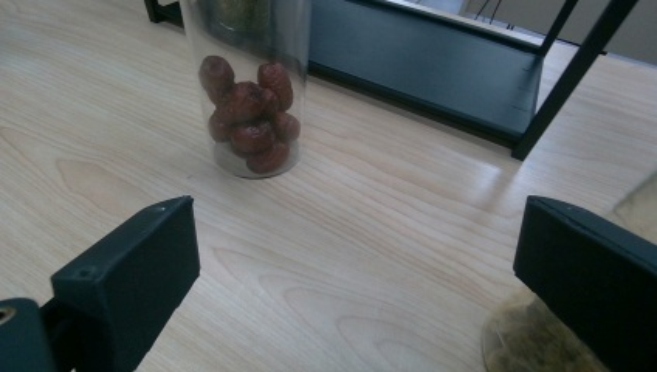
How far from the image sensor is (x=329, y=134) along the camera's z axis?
26.1cm

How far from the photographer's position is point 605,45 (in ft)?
0.645

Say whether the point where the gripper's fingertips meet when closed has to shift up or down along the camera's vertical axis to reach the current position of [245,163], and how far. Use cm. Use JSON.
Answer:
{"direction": "up", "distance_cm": 2.0}

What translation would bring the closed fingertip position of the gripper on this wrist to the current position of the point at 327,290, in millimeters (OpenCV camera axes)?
(-9, 48, 61)

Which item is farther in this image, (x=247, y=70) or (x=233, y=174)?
(x=233, y=174)

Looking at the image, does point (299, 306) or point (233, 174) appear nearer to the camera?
point (299, 306)

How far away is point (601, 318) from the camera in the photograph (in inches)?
2.72

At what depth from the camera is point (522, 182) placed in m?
0.244

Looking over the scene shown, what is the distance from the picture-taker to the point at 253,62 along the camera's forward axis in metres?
0.171

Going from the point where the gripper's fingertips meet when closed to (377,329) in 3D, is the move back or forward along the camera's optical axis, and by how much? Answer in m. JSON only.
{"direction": "forward", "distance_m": 0.050}

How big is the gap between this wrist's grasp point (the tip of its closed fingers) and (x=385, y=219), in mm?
101

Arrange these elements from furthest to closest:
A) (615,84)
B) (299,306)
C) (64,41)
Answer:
(615,84)
(64,41)
(299,306)

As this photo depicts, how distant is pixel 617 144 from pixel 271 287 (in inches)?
12.39

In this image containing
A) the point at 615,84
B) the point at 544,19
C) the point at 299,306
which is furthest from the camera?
the point at 544,19

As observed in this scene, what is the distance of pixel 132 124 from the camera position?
9.72 inches

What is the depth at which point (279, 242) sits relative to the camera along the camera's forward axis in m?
0.190

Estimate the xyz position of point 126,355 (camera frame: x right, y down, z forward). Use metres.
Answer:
(-0.036, 0.031, 0.060)

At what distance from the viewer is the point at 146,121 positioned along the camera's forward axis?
0.823 feet

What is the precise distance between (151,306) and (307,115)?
224 mm

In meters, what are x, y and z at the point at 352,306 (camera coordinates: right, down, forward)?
(0.012, 0.061, 0.169)

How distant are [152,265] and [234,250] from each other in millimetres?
120

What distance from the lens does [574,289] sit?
7.5cm

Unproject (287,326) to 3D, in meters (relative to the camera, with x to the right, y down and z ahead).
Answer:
(-0.019, 0.067, 0.160)

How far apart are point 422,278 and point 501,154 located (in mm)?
139

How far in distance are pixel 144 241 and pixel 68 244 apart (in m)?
0.153

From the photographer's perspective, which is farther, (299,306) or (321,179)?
(321,179)

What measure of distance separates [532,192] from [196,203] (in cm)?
22.8
